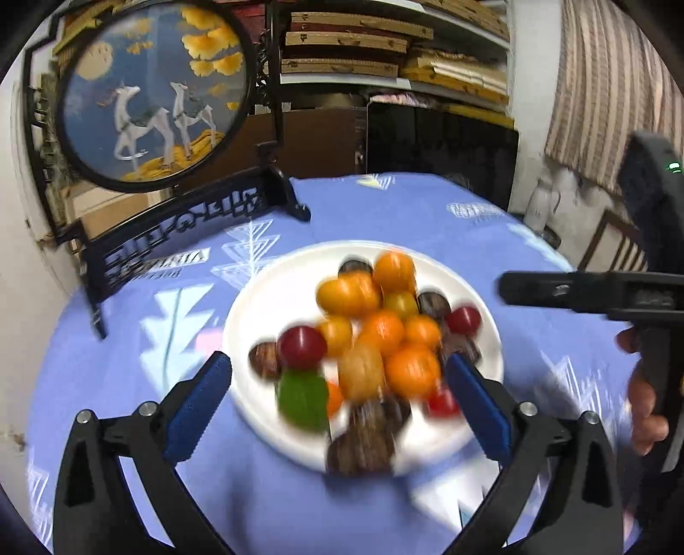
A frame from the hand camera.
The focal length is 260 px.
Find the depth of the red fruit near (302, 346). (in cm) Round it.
18
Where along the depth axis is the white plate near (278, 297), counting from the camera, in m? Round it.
0.28
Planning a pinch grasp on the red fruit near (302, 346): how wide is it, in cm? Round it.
4
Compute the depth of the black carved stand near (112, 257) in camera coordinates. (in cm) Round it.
27
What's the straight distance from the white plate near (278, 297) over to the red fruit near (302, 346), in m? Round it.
0.11
